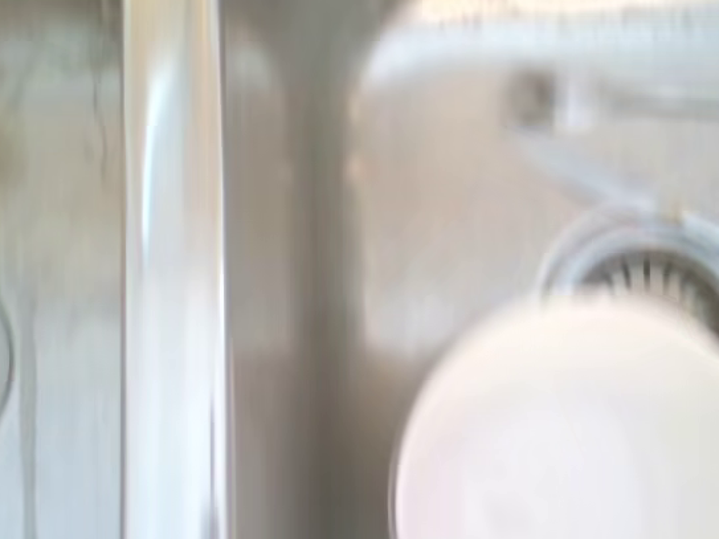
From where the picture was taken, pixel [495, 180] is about 17.9 inches away.
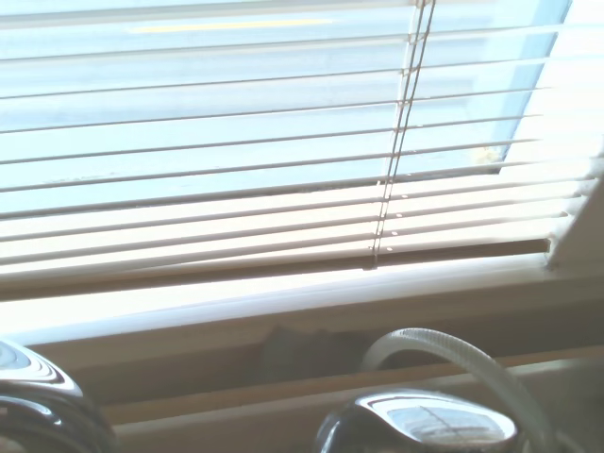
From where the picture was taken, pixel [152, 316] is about 17.9 inches away.
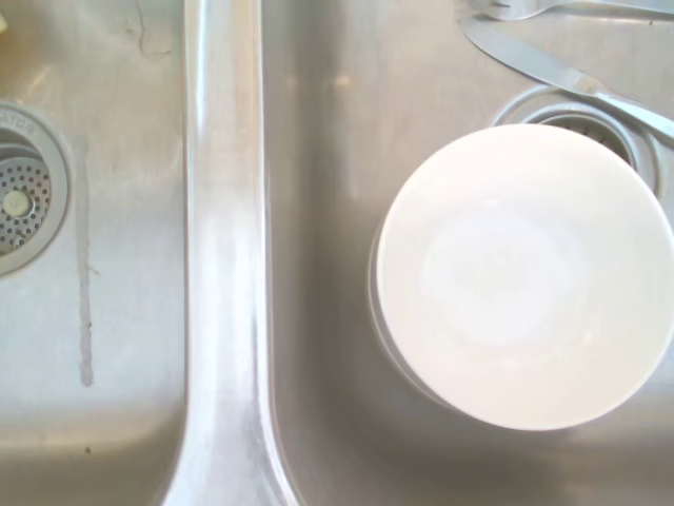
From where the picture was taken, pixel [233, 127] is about 9.4 inches away.
